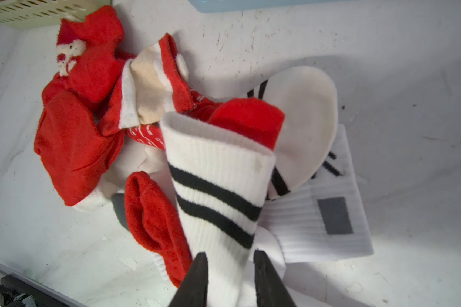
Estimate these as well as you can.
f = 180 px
Input: Would the gripper have to move left to line up with the green basket located at [19, 13]?
Output: yes
Input: quick one: does the white sock located at [215, 186] move right or left to get to the green basket located at [19, 13]?
Output: left
Input: The white sock located at [215, 186] stays put; to reach it, must the green basket located at [19, 13] move farther from the camera or closer to it?
Output: closer
